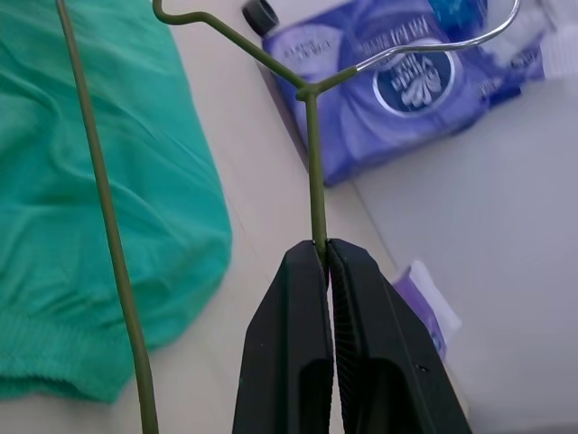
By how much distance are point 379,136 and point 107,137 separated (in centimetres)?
37.3

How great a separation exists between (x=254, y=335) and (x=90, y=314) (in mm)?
141

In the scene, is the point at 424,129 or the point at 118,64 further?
the point at 424,129

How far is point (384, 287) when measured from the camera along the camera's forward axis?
0.074 metres

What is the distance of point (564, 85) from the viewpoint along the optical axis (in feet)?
1.683

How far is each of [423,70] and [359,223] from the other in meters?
0.263

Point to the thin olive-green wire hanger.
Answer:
(311,172)

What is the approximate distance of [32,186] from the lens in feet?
0.583

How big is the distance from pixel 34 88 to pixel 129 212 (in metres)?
0.089

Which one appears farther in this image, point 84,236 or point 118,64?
point 118,64

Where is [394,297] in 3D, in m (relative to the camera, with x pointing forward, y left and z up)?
(0.073, -0.022, -0.016)

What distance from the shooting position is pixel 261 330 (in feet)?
0.221

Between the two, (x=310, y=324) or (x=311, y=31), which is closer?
(x=310, y=324)

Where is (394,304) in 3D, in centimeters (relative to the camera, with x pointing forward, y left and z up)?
(7.1, -2.2, -1.7)

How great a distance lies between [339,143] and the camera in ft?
1.651

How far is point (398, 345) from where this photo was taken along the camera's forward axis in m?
0.062

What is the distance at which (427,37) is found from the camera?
507 mm

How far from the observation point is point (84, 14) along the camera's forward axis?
0.873 feet
